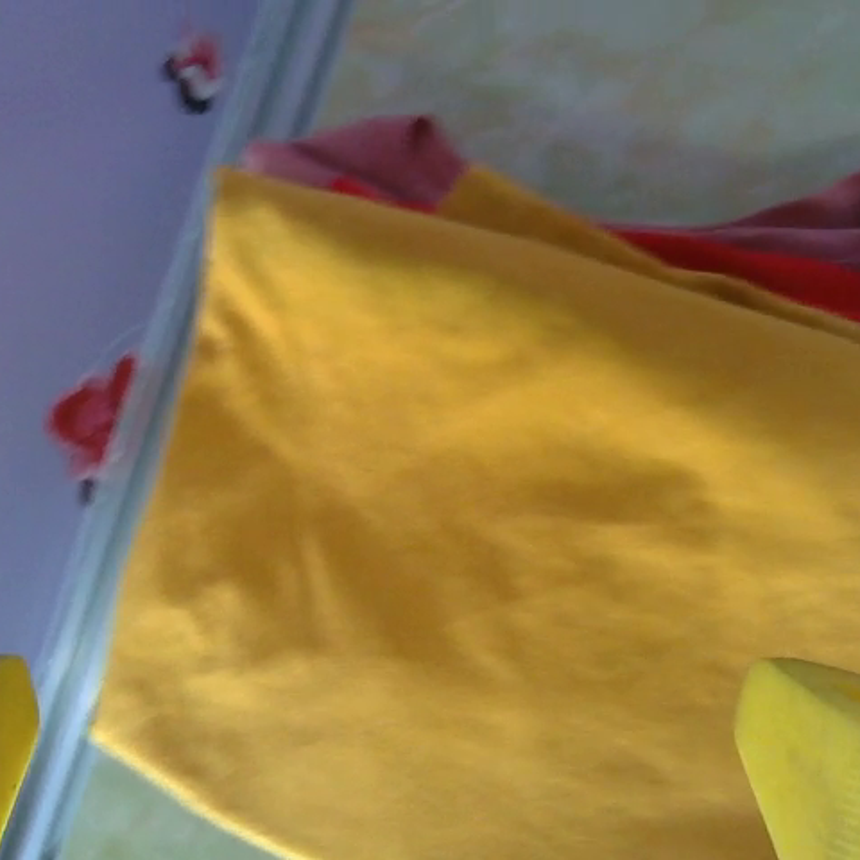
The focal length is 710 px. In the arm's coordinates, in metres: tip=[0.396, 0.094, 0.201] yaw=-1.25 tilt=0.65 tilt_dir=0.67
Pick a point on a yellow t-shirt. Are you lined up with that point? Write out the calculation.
Yellow t-shirt: pixel (518, 538)
Where the gripper would land if lowered straight down: (475, 573)
Offset right in the picture: about 0.012 m
Offset up in the picture: about 0.010 m
Picture right, in the arm's axes = (cos(yaw), sin(yaw)) = (cos(-1.25), sin(-1.25)) = (0.315, -0.949)
Picture up, in the arm's axes = (-sin(yaw), cos(yaw)) = (0.949, 0.315)
Move = offset right * picture right + offset up * picture up = 0.012 * (0.315, -0.949) + 0.010 * (0.949, 0.315) = (0.013, -0.008) m
New position = tip + move = (0.396, 0.094) + (0.013, -0.008) = (0.409, 0.086) m
Length of the move = sqrt(0.013^2 + (-0.008)^2) = 0.015 m
Lined up (within 0.02 m)? 0.015 < 0.02, so yes
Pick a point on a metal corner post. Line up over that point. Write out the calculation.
Metal corner post: pixel (113, 520)
Where the gripper would land if lowered straight down: (475, 573)
Offset right in the picture: about -0.204 m
Offset up in the picture: about 0.005 m
Picture right, in the arm's axes = (cos(yaw), sin(yaw)) = (cos(-1.25), sin(-1.25)) = (0.315, -0.949)
Picture up, in the arm's axes = (-sin(yaw), cos(yaw)) = (0.949, 0.315)
Move = offset right * picture right + offset up * picture up = -0.204 * (0.315, -0.949) + 0.005 * (0.949, 0.315) = (-0.060, 0.195) m
New position = tip + move = (0.396, 0.094) + (-0.060, 0.195) = (0.336, 0.289) m
Length of the move = sqrt((-0.060)^2 + 0.195^2) = 0.204 m
Lined up already (within 0.02 m)? 0.204 >= 0.02, so no
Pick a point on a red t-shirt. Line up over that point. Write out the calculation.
Red t-shirt: pixel (805, 269)
Where the gripper would land if lowered straight down: (475, 573)
Offset right in the picture: about 0.092 m
Offset up in the picture: about 0.087 m
Picture right, in the arm's axes = (cos(yaw), sin(yaw)) = (cos(-1.25), sin(-1.25)) = (0.315, -0.949)
Picture up, in the arm's axes = (-sin(yaw), cos(yaw)) = (0.949, 0.315)
Move = offset right * picture right + offset up * picture up = 0.092 * (0.315, -0.949) + 0.087 * (0.949, 0.315) = (0.112, -0.060) m
New position = tip + move = (0.396, 0.094) + (0.112, -0.060) = (0.508, 0.034) m
Length of the move = sqrt(0.112^2 + (-0.060)^2) = 0.127 m
Lined up already (within 0.02 m)? 0.127 >= 0.02, so no
